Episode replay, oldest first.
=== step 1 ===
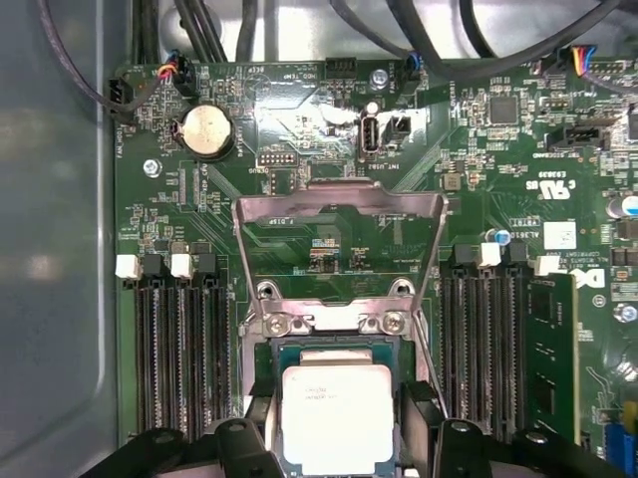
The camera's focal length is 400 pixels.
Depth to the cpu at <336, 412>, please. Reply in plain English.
I'd say 15.6 centimetres.
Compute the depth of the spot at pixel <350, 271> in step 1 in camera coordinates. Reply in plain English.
Its depth is about 16.5 centimetres.
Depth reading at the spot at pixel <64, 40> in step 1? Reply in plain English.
Its depth is about 13.9 centimetres.
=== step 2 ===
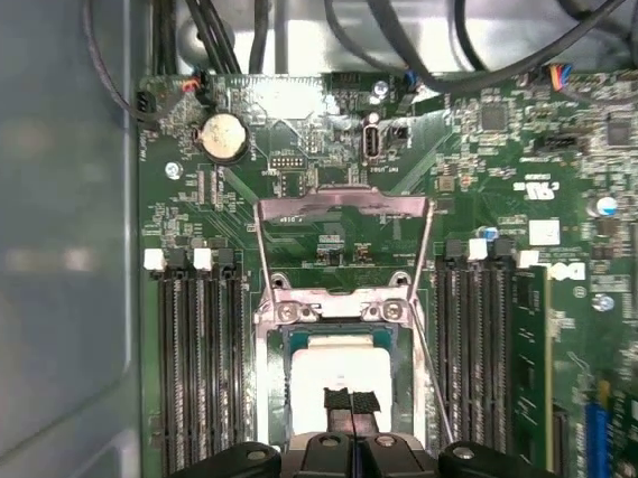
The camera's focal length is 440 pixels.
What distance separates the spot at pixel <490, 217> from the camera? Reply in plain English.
Approximately 20.4 centimetres.
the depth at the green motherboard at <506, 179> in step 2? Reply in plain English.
The green motherboard at <506, 179> in step 2 sits about 20.4 centimetres away.
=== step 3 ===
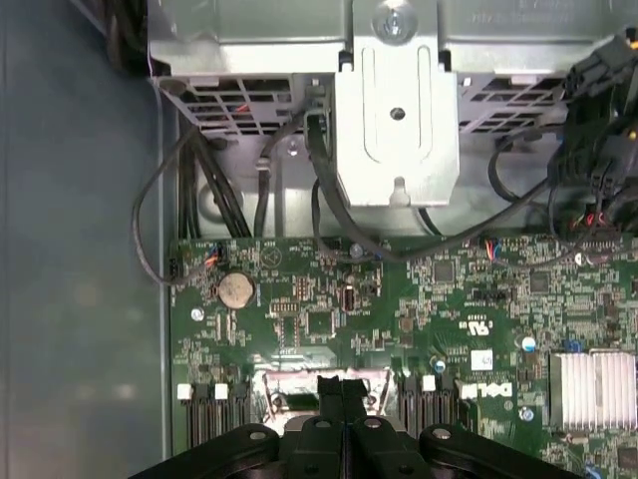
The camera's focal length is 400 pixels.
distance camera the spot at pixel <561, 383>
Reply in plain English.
Somewhere near 23.0 centimetres.
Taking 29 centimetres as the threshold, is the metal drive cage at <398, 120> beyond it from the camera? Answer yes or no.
no
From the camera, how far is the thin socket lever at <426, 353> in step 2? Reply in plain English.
Depth: 20.1 centimetres.
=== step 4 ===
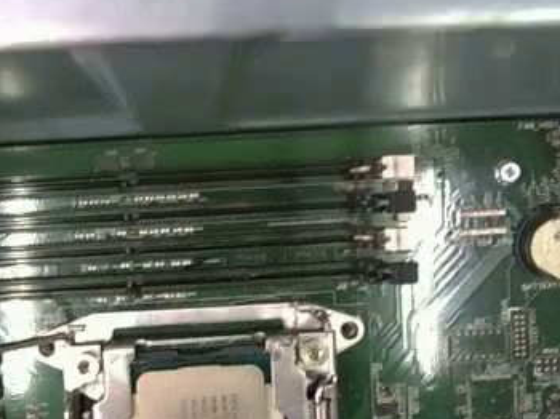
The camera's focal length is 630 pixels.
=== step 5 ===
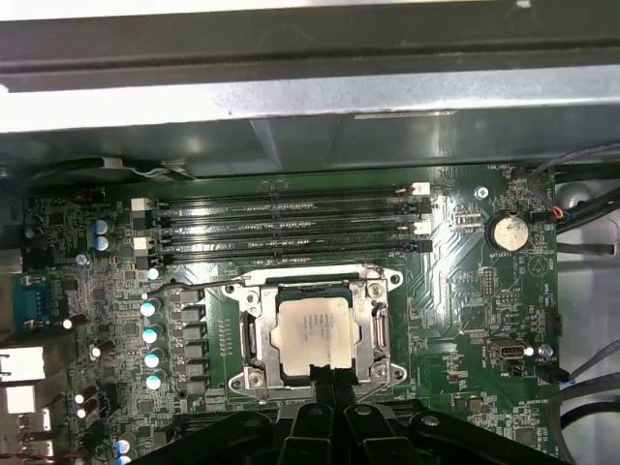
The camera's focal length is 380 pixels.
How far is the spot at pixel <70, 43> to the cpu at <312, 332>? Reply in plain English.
About 17.8 centimetres apart.
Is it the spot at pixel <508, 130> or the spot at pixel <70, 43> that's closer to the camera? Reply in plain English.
The spot at pixel <70, 43>, I think.
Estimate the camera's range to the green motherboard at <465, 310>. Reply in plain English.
Around 22.5 centimetres.
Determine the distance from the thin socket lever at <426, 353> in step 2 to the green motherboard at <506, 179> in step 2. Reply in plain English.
roughly 8.8 centimetres
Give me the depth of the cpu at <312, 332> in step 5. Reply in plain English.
21.5 centimetres, roughly.
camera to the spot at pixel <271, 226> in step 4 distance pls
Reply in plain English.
Close to 19.9 centimetres.
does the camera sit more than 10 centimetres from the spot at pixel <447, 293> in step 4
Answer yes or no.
yes
